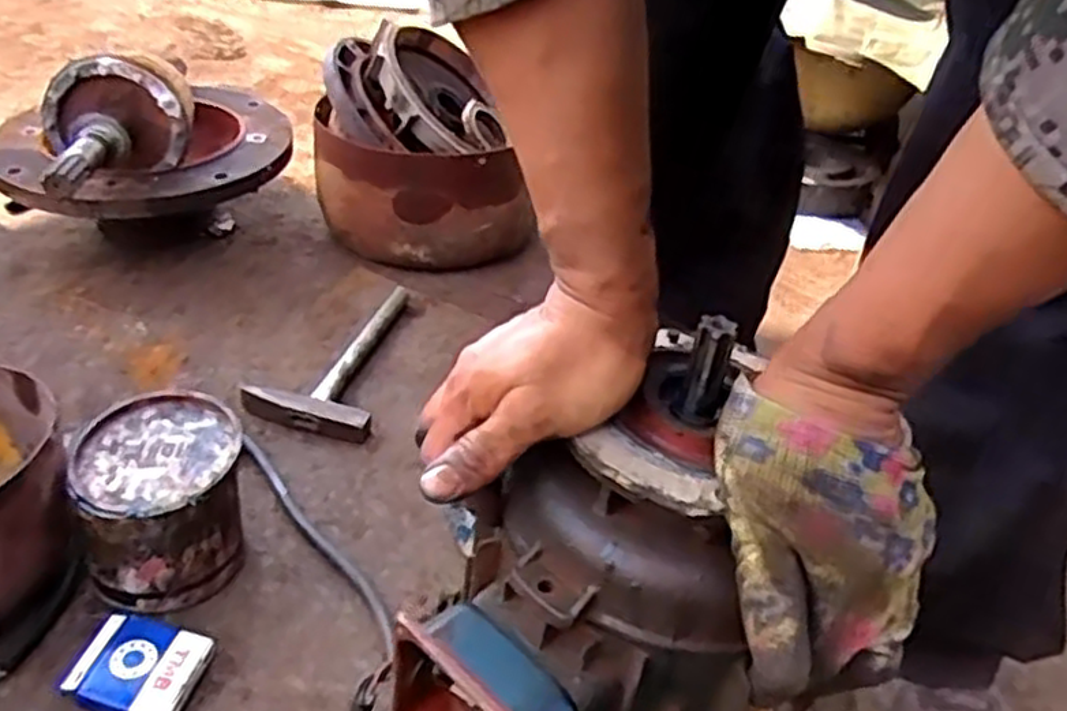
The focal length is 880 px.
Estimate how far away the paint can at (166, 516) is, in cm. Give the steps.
Endpoints: (154, 392), (154, 615)
Actual span ≈ 17.5 cm
Span in pixels = 615 - 392 = 223 px
Distance from the camera = focal length * actual span / span in pixels = 880 * 17.5 / 223 = 69.1 cm
